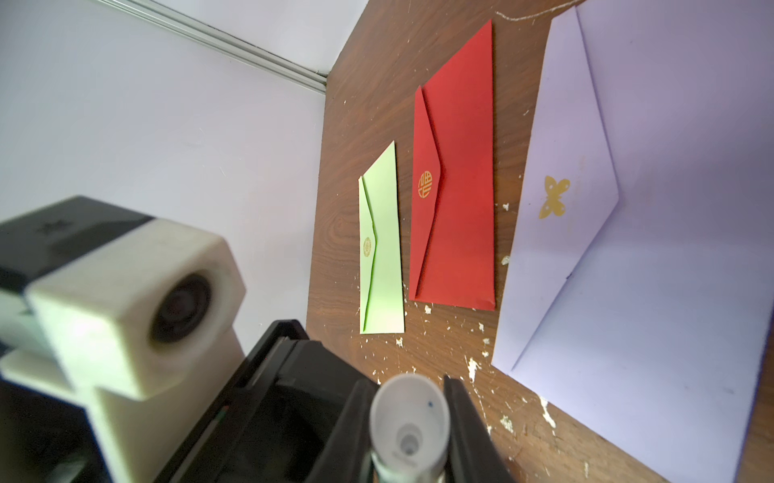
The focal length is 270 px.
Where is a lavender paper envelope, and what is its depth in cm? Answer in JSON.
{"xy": [669, 293], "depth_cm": 12.9}
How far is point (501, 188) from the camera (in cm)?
22.5
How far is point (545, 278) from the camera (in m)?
0.183
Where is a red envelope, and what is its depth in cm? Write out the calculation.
Pixel: (460, 187)
Edges: (449, 59), (452, 305)
Span in pixels = √((452 − 449)² + (305 − 59)²) = 246 px
True span ≈ 24.8 cm
Distance from the camera = focal length × true span / span in pixels = 270 × 24.8 / 246 = 27.2 cm
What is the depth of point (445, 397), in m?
0.074
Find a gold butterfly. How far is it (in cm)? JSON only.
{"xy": [554, 203], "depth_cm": 18.3}
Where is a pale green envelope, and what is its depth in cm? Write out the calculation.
Pixel: (383, 259)
Edges: (377, 158), (382, 333)
Span in pixels = √((382 − 377)² + (333 − 158)²) = 175 px
True span ≈ 25.1 cm
Distance from the camera = focal length × true span / span in pixels = 270 × 25.1 / 175 = 38.7 cm
